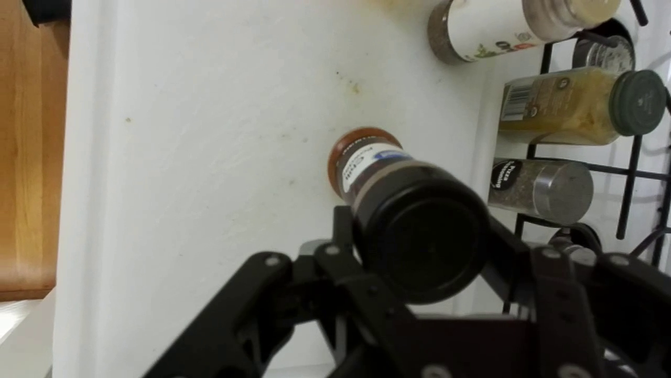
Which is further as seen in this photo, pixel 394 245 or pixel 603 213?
pixel 603 213

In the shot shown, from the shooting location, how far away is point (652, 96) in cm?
25.6

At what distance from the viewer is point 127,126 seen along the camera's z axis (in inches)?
8.32

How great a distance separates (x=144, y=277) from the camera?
224 millimetres

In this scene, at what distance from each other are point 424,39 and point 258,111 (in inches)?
5.02

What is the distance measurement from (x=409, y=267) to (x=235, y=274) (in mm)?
61

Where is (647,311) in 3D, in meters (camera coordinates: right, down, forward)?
(0.081, 0.032, 0.101)

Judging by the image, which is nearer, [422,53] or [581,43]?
[422,53]

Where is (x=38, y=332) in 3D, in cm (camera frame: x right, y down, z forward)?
(-45.7, 21.6, 58.7)

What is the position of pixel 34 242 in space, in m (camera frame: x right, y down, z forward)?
(-0.781, 0.135, 0.991)

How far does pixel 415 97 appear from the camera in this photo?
27.2 centimetres

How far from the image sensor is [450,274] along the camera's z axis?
0.14 metres

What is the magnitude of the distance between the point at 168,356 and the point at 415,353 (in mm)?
51

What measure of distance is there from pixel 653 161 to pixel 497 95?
1.016 feet

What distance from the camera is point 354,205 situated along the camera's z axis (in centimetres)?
15.8

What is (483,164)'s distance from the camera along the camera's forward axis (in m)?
0.30

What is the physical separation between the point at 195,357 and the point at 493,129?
281mm

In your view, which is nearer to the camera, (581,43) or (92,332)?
(92,332)

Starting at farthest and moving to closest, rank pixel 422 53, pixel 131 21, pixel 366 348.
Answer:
pixel 422 53, pixel 131 21, pixel 366 348

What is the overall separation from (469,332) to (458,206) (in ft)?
0.17

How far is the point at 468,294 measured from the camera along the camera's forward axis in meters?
0.31

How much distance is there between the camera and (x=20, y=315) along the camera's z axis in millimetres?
874

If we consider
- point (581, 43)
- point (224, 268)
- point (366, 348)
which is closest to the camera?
point (366, 348)
